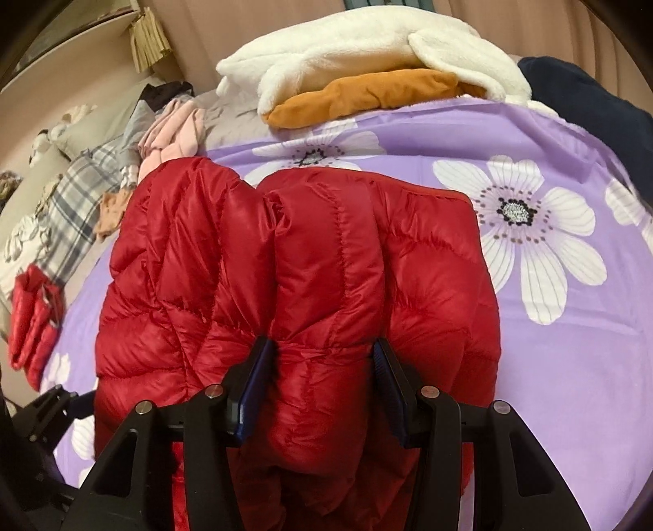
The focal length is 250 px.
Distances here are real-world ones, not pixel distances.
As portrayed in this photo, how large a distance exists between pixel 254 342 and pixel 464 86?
0.38 m

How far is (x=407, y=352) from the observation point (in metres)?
0.11

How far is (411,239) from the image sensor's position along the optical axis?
13.2 cm

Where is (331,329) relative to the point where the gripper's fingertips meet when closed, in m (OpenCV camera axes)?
(0.001, -0.015, -0.023)

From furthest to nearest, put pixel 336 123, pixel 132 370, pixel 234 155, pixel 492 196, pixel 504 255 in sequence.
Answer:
pixel 234 155 > pixel 336 123 > pixel 492 196 > pixel 504 255 > pixel 132 370

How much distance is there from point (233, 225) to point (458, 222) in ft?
0.40

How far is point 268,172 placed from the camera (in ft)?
1.25

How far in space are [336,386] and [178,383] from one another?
79 mm

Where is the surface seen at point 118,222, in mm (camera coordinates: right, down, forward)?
(-563, -156, 504)

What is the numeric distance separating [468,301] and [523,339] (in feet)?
0.26

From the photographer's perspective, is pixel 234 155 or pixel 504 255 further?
pixel 234 155

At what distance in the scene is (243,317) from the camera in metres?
0.12

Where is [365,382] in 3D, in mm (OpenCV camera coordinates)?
(17, 45, 104)

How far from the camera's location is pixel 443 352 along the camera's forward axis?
10.7cm

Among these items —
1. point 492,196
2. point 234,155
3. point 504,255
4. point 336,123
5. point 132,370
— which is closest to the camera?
point 132,370

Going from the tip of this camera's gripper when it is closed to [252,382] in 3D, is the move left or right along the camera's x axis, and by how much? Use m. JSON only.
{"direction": "left", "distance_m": 0.028}

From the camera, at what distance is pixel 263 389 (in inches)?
3.62

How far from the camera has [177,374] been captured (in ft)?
0.35

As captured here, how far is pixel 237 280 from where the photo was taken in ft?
0.38

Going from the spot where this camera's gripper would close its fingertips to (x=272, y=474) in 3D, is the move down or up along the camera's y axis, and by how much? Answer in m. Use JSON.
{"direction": "down", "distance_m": 0.044}

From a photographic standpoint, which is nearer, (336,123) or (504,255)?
(504,255)

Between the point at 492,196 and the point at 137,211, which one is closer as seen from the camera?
the point at 137,211

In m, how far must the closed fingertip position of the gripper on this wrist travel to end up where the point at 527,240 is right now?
0.21

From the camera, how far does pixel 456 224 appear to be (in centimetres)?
12.9

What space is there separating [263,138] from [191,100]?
0.28 m

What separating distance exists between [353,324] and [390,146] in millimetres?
290

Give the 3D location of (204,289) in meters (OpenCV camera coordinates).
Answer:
(-0.063, 0.005, 0.120)
